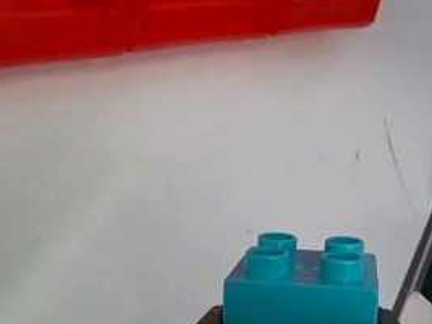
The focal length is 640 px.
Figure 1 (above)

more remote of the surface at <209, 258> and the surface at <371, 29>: the surface at <371, 29>
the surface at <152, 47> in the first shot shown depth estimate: 16.9 inches
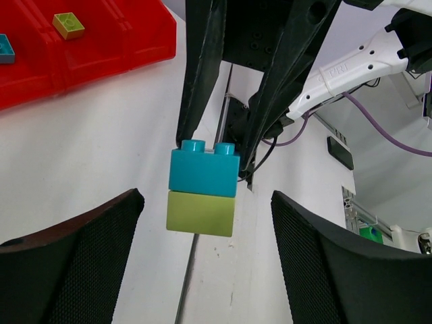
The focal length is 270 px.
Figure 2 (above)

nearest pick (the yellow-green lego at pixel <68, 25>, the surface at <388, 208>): the yellow-green lego at pixel <68, 25>
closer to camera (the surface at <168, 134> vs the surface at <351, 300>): the surface at <351, 300>
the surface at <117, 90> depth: 17.8 inches
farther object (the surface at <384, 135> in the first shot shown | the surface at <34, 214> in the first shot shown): the surface at <384, 135> in the first shot shown
